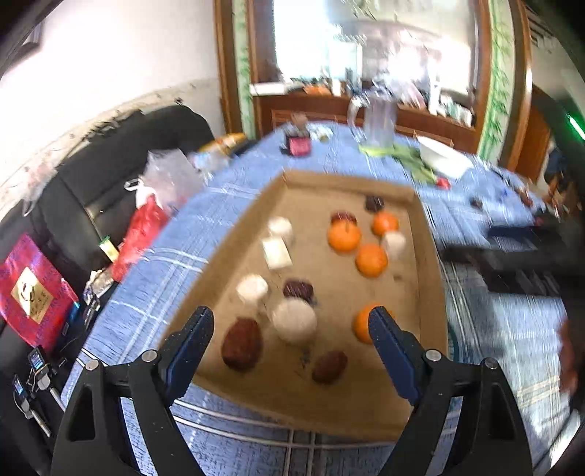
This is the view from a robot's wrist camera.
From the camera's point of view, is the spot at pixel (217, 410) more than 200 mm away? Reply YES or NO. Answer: NO
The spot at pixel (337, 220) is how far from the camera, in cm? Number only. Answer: 26.1
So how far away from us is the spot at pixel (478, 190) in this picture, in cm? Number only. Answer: 37.0
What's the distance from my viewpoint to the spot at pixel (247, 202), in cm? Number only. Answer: 32.8
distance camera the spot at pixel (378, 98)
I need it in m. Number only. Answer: 0.396
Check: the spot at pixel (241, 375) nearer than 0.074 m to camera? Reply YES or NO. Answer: NO
